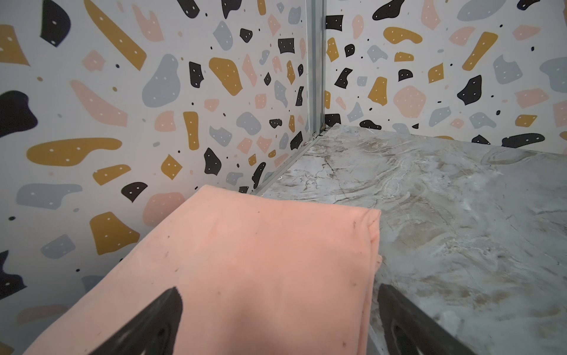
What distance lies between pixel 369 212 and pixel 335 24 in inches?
16.12

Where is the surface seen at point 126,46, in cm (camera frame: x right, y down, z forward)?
(-15.8, -13.5, 20.5)

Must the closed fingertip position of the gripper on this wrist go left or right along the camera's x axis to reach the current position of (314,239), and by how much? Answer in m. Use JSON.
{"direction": "right", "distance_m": 0.032}

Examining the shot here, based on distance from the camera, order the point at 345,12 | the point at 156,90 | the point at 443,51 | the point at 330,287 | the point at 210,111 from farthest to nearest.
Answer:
the point at 345,12 → the point at 443,51 → the point at 210,111 → the point at 156,90 → the point at 330,287

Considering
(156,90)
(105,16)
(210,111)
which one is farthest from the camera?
(210,111)

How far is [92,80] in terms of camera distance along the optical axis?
0.624ft

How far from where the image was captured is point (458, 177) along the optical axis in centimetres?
30.1

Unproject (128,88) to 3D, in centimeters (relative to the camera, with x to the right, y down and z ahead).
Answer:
(-16.2, -9.8, 21.3)

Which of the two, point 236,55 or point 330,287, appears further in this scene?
point 236,55

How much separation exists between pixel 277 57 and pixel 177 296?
0.399m

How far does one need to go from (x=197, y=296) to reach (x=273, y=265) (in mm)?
61

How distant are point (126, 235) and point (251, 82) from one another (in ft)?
0.928

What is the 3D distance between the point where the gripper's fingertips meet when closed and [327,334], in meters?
0.057

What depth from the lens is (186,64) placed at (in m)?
0.255

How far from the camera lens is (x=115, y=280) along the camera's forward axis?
0.176 m

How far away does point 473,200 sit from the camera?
26.4 cm

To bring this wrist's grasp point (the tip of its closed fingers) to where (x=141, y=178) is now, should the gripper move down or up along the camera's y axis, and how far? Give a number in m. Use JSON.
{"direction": "up", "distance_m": 0.060}

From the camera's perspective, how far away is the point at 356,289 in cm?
14.4

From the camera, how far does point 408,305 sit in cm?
7.7

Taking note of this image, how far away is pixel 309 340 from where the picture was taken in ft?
0.407

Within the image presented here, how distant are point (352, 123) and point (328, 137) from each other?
96 mm

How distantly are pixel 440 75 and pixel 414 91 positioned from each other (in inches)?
1.70

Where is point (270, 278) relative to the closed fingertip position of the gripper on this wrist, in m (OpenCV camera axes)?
(-0.006, 0.017, 0.062)

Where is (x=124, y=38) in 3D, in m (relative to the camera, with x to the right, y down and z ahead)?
(-0.157, -0.140, 0.202)

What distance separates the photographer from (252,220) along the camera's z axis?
0.202m

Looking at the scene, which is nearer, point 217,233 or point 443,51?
point 217,233
